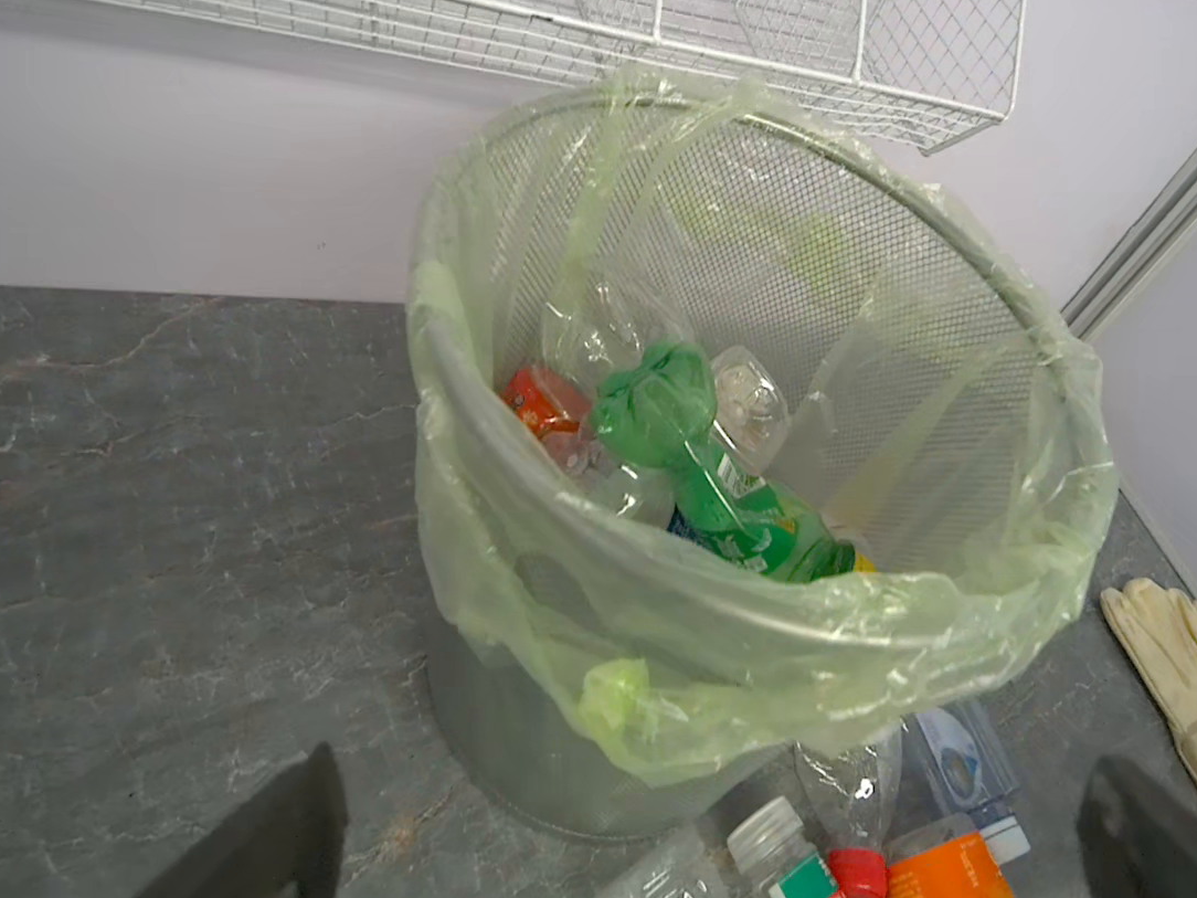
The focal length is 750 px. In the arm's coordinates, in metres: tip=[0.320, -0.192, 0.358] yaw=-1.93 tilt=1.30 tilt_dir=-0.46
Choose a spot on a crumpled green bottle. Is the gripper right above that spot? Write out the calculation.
Crumpled green bottle: pixel (686, 443)
Spot straight below the gripper: below the image
Gap right in the image ≈ 0.038 m
Gap up in the image ≈ 0.165 m
Image right, in the arm's axes = (cos(yaw), sin(yaw)) = (cos(-1.93), sin(-1.93)) = (-0.352, -0.936)
Image up, in the arm's axes = (-sin(yaw), cos(yaw)) = (0.936, -0.352)
Move = gap right · image right + gap up · image up = 0.038 · (-0.352, -0.936) + 0.165 · (0.936, -0.352) = (0.141, -0.094) m
New position = tip + move = (0.320, -0.192) + (0.141, -0.094) = (0.461, -0.286) m
Length of the move = √(0.141² + (-0.094)²) = 0.169 m
Lined up (within 0.02 m)? 0.169 ≥ 0.02, so no
